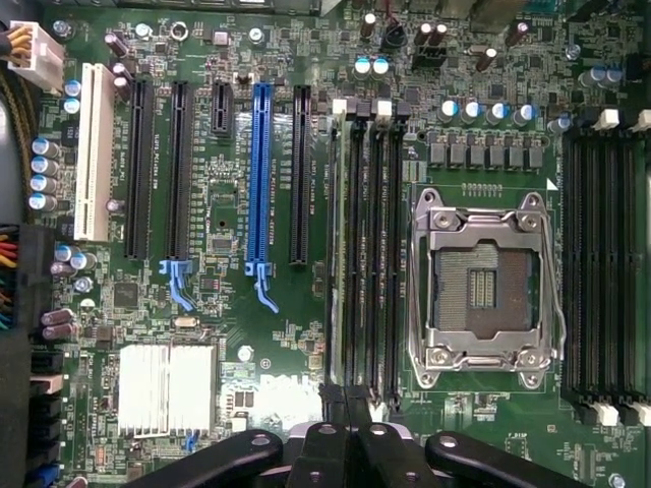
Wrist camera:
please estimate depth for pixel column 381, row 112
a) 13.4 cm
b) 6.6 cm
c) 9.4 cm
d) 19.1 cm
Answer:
d)
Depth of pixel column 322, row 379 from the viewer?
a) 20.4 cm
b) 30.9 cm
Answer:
a)
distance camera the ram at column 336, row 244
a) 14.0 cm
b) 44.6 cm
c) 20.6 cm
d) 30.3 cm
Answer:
c)
